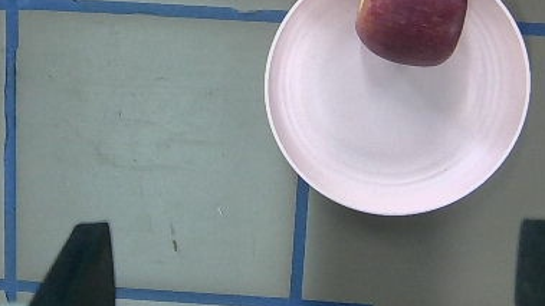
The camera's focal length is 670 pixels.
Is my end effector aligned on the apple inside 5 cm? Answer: no
